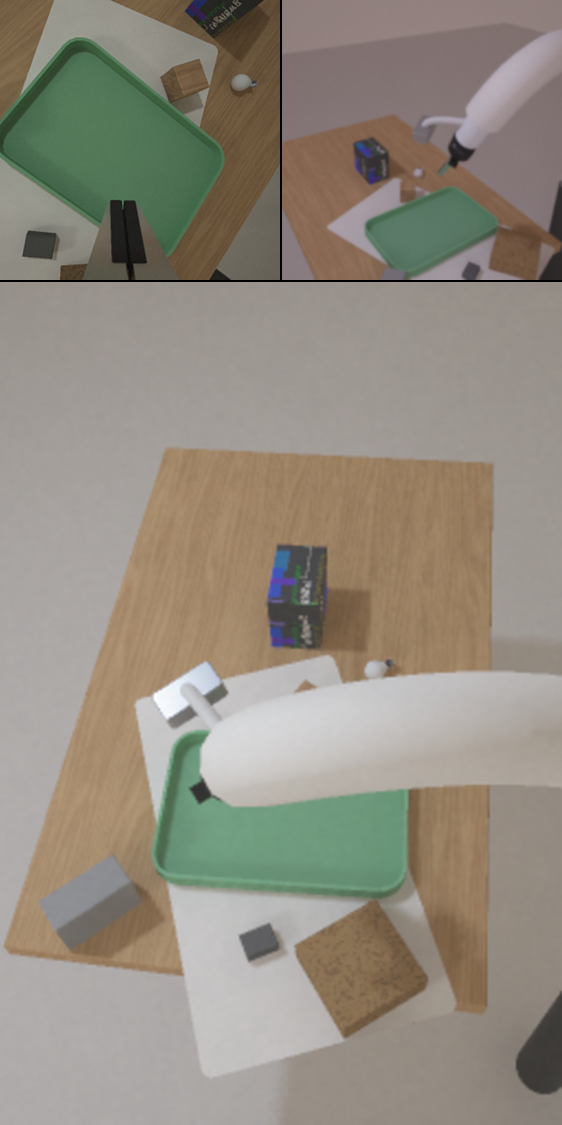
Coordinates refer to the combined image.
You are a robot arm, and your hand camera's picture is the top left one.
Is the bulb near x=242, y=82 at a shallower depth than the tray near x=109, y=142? No
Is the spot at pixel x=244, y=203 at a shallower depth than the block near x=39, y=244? No
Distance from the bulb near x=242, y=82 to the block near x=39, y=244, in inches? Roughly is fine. They're about 15 in apart.
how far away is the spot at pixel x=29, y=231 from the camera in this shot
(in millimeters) Its depth is about 265 mm.
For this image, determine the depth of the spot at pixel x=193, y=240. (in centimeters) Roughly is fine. Maybe 36 cm.
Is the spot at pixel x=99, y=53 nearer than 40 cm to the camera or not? Yes
